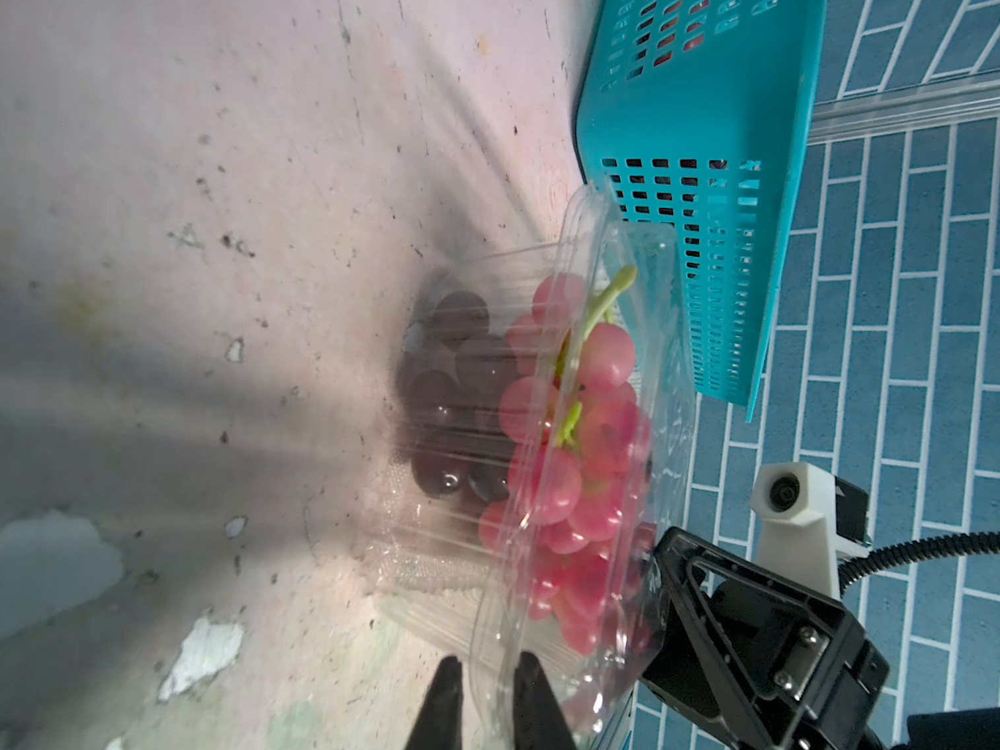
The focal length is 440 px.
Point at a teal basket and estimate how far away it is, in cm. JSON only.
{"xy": [698, 91], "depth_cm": 19.4}
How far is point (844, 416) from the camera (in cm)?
56.6
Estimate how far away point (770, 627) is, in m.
0.19
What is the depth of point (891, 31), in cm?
48.0
